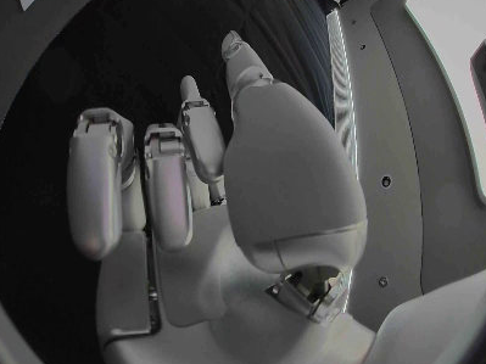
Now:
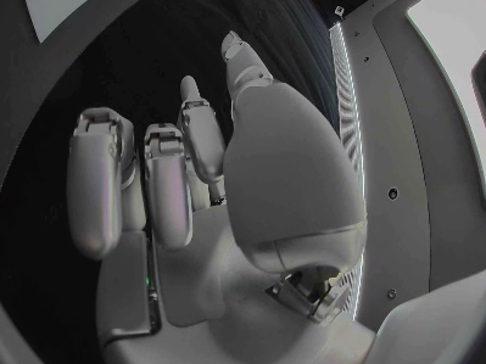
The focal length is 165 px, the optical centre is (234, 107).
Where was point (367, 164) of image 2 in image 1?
[361, 151]
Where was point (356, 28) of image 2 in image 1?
[353, 16]
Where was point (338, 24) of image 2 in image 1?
[335, 11]
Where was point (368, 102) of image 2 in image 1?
[363, 90]
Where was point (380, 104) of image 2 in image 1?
[375, 92]
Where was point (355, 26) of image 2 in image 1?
[352, 13]
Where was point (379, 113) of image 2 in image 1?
[374, 102]
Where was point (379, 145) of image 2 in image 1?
[373, 133]
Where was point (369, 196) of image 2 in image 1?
[362, 183]
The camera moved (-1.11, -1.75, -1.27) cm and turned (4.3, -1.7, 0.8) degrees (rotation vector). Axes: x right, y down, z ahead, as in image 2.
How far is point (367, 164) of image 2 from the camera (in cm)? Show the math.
Same point in image 1: (361, 151)
Lens distortion: too large to triangulate
Depth by eye ~ 113.8 cm
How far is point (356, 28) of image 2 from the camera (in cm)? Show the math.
Same point in image 1: (353, 16)
Lens distortion: too large to triangulate
Depth by eye ~ 211.5 cm
